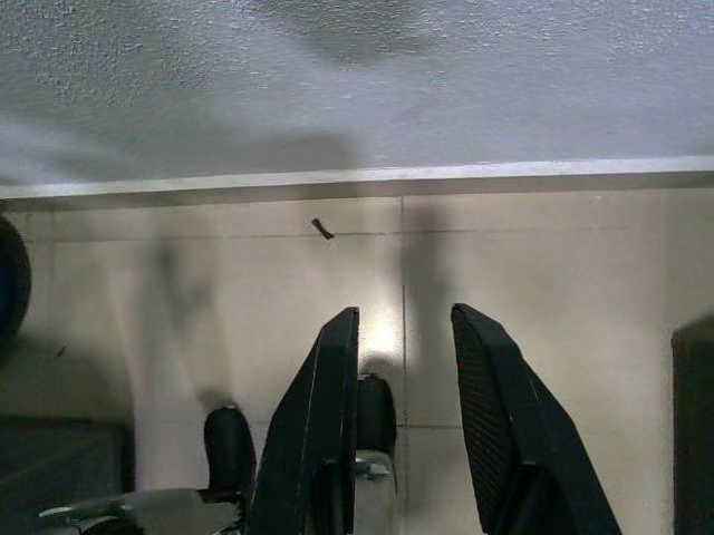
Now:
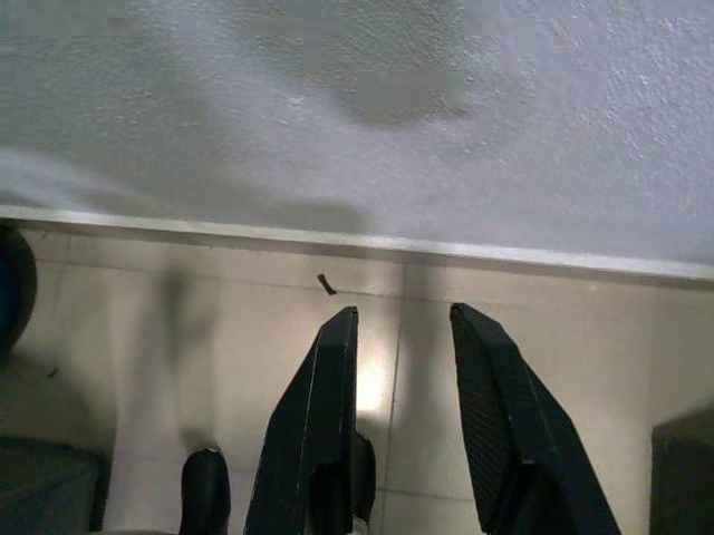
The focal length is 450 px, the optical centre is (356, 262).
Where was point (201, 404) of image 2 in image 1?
[212, 364]
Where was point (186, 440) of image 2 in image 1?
[204, 401]
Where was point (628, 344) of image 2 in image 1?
[641, 253]
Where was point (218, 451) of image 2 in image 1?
[235, 408]
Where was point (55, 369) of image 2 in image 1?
[62, 348]
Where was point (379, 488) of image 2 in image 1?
[400, 425]
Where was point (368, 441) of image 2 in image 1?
[385, 383]
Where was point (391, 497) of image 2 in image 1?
[412, 432]
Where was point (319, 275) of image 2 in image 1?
[314, 220]
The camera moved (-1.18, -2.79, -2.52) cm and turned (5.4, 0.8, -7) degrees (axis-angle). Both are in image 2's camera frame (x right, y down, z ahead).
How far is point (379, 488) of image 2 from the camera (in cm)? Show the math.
Match in image 1: (400, 425)
Lens distortion: small
With the camera's turn undone = (400, 425) rotated by (-5.4, -0.8, 7) degrees = (372, 479)
Disparity in y = 479 - 488 = -9 px, too small to triangulate
Depth by eye ≈ 67.7 cm
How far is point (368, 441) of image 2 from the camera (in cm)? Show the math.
Match in image 1: (385, 383)
Lens distortion: small
With the camera's turn undone = (385, 383) rotated by (-5.4, -0.8, 7) degrees = (361, 432)
Disparity in y = 432 - 441 = -9 px, too small to triangulate
Depth by eye ≈ 68.0 cm
